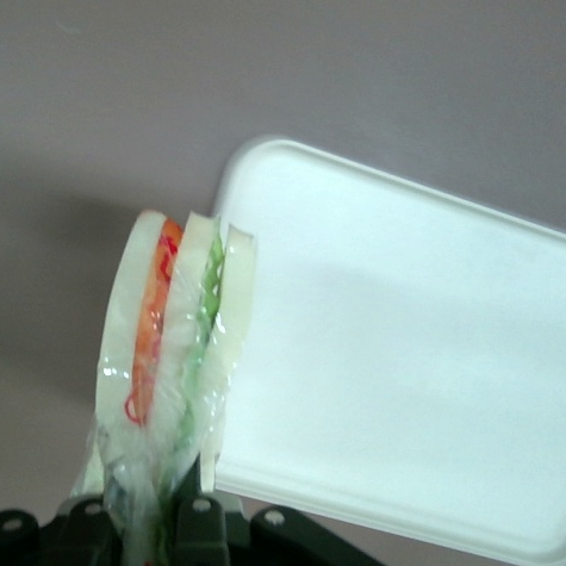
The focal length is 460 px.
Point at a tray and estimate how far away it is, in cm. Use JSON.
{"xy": [405, 375], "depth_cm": 36.1}
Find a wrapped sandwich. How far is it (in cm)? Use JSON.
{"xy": [179, 328], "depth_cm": 15.1}
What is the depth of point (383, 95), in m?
0.316
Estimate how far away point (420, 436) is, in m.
0.373
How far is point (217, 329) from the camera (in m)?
0.157
